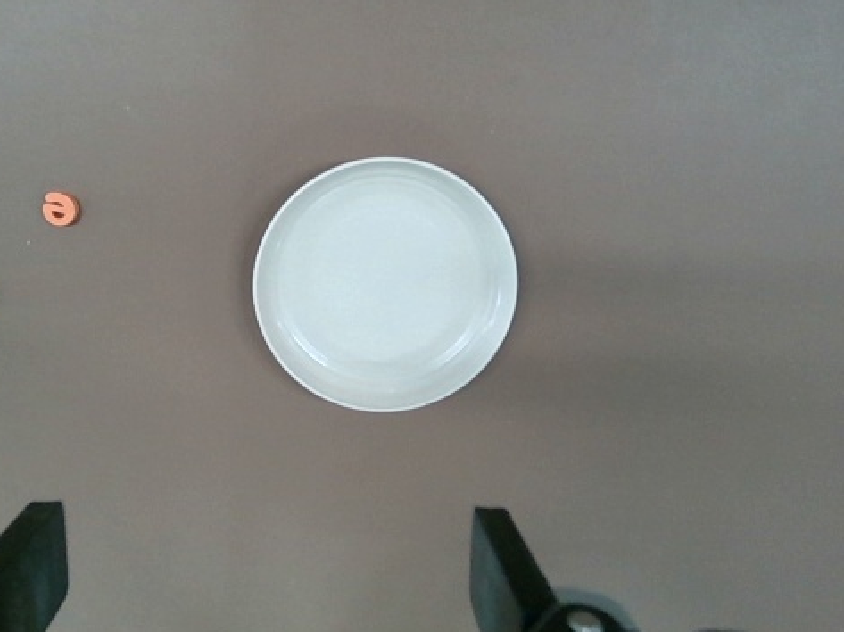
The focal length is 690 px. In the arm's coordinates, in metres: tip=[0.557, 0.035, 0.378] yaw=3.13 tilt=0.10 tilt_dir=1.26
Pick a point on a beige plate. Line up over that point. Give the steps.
Beige plate: pixel (384, 284)
Spot straight below the gripper: (314, 246)
Offset right in the picture: about 0.053 m
Offset up in the picture: about -0.031 m
Picture right, in the arm's axes = (cos(yaw), sin(yaw)) = (cos(3.13), sin(3.13)) = (-1.000, 0.012)
Picture up, in the arm's axes = (-sin(yaw), cos(yaw)) = (-0.012, -1.000)
Move = offset right * picture right + offset up * picture up = 0.053 * (-1.000, 0.012) + (-0.031) * (-0.012, -1.000) = (-0.053, 0.032) m
Goal = tip + move = (0.557, 0.035) + (-0.053, 0.032) = (0.504, 0.067) m
Length of the move = sqrt((-0.053)^2 + 0.032^2) = 0.062 m
Lined up before the move (within 0.02 m)? 0.062 >= 0.02, so no
